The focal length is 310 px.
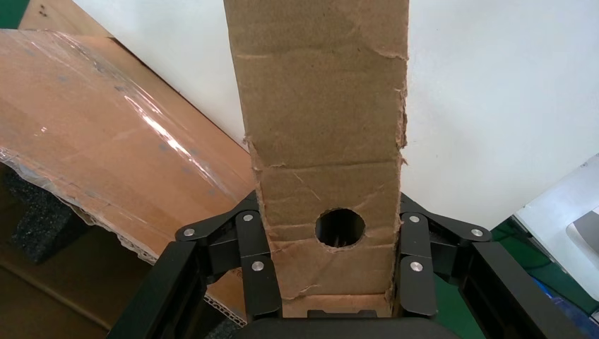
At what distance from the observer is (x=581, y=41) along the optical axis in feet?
1.020

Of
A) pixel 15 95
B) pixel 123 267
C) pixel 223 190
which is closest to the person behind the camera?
pixel 15 95

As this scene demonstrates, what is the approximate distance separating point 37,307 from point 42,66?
28.6cm

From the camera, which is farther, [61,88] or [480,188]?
[480,188]

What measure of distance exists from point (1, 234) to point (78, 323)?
0.457 ft

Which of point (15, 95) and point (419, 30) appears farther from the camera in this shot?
point (419, 30)

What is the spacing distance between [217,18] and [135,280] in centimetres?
37.8

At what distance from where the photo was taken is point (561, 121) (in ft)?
1.127

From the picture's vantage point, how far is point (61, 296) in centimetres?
37.5

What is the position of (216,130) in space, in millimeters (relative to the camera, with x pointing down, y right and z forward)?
(-50, -97, 355)

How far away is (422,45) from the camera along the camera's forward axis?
315 millimetres

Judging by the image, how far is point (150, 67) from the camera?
13.29 inches

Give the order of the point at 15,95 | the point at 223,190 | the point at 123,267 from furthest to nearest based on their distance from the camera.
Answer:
the point at 123,267 → the point at 223,190 → the point at 15,95

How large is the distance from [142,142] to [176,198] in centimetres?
6.0

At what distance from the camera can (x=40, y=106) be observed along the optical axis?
207mm

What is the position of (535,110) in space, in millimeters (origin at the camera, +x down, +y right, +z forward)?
(-70, 263, 340)

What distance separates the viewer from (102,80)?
0.276 meters

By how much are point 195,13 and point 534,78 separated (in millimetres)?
363

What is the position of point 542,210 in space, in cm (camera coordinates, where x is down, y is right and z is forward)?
(9.4, 62.0, 77.8)

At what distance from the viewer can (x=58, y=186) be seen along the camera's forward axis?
0.570 feet

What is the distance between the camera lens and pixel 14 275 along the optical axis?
0.355m

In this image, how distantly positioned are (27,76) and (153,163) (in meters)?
0.102

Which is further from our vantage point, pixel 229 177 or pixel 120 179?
pixel 229 177
